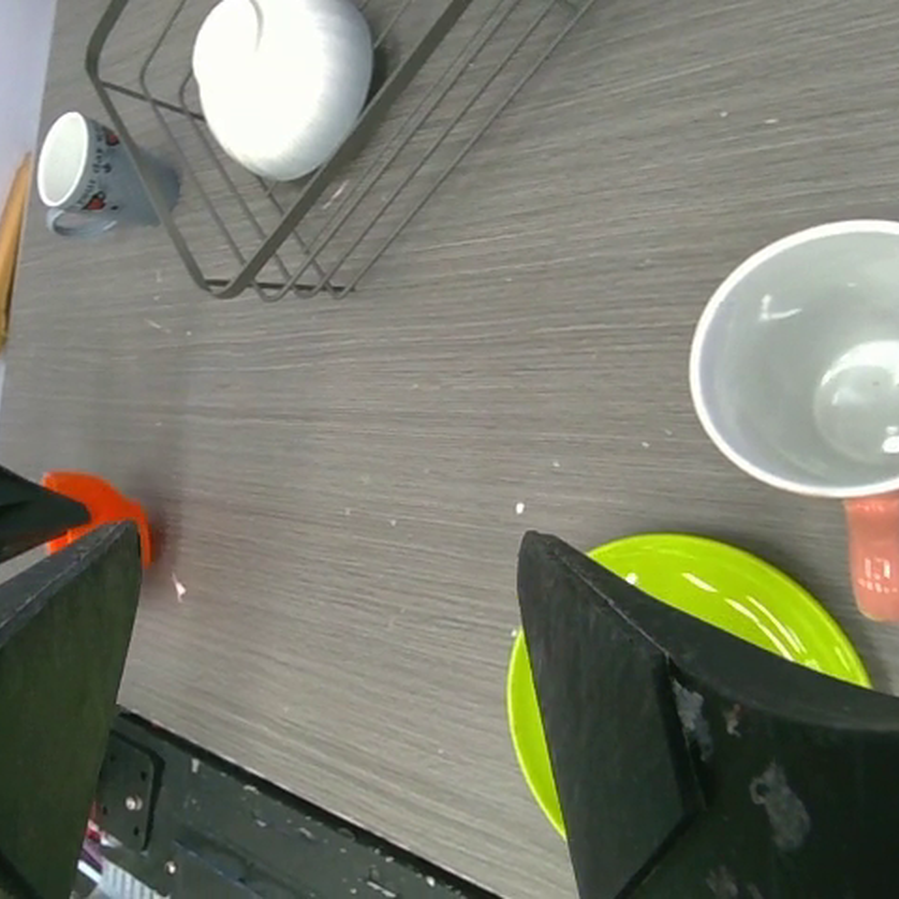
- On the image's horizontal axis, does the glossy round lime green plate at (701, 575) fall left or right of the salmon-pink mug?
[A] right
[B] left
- B
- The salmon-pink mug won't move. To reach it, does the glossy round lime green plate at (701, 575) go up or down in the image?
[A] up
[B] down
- A
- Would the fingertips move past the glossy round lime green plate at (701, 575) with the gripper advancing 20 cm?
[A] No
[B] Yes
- B
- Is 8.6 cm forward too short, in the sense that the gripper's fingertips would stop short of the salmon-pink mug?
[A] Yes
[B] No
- A
